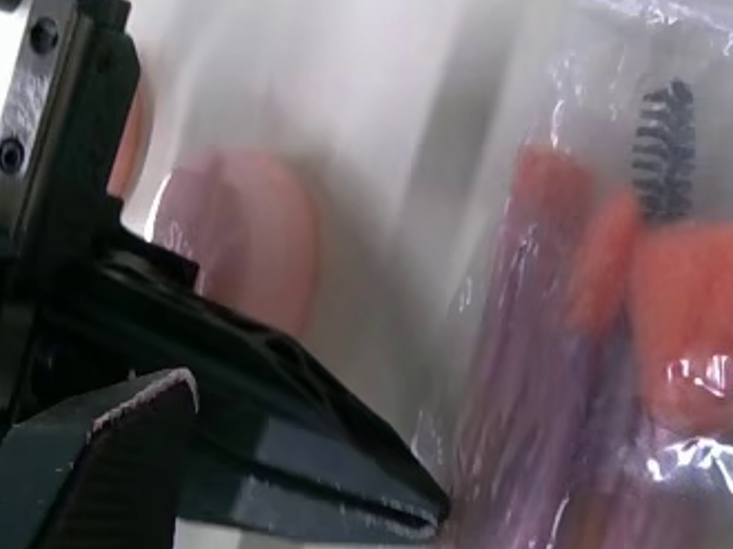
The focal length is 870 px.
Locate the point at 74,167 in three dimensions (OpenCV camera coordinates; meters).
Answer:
(-0.045, -0.016, 0.139)

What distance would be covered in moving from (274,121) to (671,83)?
0.11m

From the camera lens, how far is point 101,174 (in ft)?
0.48

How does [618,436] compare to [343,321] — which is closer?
[618,436]

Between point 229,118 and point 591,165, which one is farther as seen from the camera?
point 229,118

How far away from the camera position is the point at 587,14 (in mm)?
129

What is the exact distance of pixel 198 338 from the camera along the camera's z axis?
0.439 ft

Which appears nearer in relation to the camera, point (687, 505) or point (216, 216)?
point (687, 505)

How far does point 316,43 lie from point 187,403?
11.3cm

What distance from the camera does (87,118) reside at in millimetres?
139

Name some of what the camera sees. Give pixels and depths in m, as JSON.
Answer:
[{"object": "pink makeup sponge", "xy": [234, 234], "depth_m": 0.190}]

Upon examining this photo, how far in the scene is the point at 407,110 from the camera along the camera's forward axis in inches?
6.50

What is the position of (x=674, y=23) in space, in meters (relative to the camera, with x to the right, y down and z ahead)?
(0.039, -0.032, 0.112)

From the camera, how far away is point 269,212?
185 millimetres

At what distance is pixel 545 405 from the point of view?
0.374 feet

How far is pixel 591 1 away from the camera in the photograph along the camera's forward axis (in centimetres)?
12.9

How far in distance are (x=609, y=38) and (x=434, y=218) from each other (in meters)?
0.04

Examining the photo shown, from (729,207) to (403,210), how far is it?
0.07m
